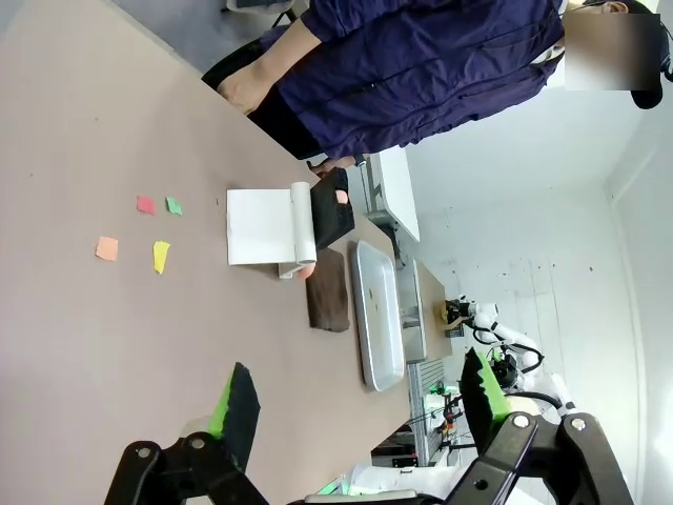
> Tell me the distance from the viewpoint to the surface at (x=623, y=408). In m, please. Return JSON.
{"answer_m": 3.21}
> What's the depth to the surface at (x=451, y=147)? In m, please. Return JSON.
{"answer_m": 3.10}
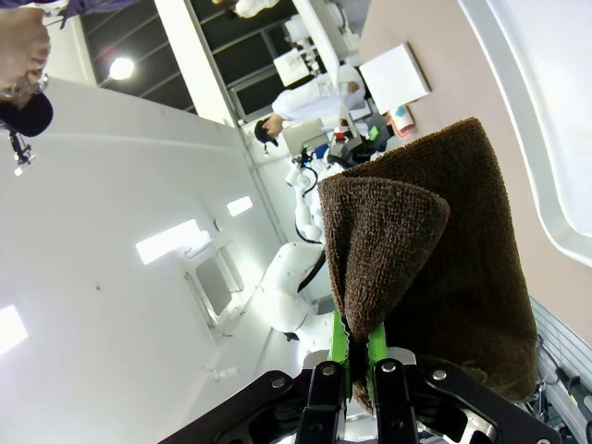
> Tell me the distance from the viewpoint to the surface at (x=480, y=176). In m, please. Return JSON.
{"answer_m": 0.13}
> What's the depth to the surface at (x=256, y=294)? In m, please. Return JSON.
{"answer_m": 4.21}
